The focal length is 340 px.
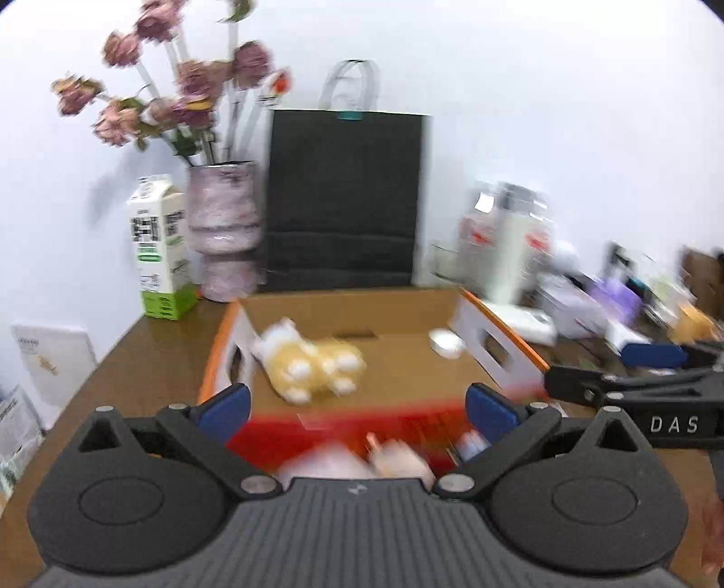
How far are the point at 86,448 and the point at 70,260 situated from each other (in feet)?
2.875

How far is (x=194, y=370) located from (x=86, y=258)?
0.545 metres

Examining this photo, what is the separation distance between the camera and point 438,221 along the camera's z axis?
25.35 inches

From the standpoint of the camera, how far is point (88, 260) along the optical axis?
62.3 cm

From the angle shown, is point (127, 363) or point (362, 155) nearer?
point (127, 363)

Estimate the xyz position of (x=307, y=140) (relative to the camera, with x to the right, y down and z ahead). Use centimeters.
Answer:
(-8.1, -25.1, 47.4)

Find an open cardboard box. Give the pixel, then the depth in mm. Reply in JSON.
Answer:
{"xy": [344, 296], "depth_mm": 455}

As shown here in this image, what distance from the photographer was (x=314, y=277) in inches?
22.03

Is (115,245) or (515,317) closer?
(515,317)

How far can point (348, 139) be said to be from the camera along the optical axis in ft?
1.569

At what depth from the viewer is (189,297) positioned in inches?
20.99

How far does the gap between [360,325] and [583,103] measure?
68.5 centimetres

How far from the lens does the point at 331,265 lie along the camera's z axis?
55.2 centimetres

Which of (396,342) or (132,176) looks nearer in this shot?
(396,342)

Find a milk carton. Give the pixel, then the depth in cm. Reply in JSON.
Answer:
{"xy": [159, 253], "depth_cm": 45.0}

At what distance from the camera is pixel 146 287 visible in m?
0.477

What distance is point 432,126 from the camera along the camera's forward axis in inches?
22.09

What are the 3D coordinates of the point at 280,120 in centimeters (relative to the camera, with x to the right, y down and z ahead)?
(-12.3, -28.2, 45.9)

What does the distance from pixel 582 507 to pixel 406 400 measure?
0.335 metres
